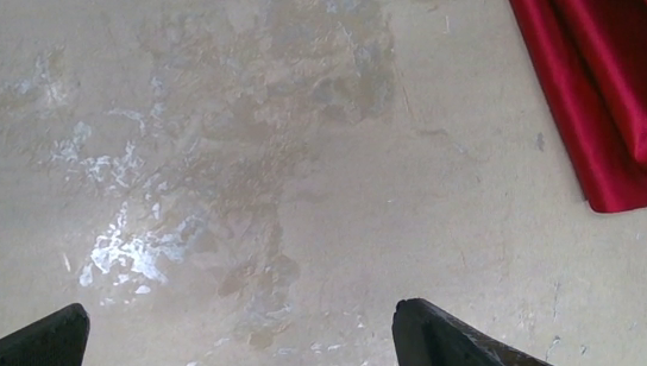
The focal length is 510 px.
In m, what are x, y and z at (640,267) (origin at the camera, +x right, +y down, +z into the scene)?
(0.204, 0.056, 0.346)

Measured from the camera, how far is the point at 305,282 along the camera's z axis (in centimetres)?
30.1

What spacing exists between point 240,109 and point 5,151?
0.13 meters

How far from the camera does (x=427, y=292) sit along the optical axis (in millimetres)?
316

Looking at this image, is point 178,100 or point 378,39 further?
point 378,39

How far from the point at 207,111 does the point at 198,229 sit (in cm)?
6.8

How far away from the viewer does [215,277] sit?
290mm

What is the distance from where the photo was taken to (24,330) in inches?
4.30

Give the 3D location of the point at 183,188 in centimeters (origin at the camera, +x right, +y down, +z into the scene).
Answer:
(-8.0, 0.3, 28.6)

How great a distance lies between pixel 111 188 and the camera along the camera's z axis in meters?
0.28

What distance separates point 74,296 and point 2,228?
0.178 ft

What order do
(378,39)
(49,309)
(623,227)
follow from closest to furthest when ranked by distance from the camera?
(49,309) < (378,39) < (623,227)

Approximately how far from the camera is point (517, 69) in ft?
1.08

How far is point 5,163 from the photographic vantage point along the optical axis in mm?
266

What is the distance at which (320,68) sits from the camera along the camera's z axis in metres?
0.30

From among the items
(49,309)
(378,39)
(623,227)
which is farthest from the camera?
(623,227)

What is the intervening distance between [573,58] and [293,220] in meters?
0.19

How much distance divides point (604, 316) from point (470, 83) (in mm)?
175

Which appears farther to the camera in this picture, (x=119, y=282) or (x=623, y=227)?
(x=623, y=227)

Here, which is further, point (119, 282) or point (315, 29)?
point (315, 29)

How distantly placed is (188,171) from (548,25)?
227 millimetres

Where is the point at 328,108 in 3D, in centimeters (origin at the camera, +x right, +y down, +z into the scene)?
(0.2, -4.3, 30.4)

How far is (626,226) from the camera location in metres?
0.34
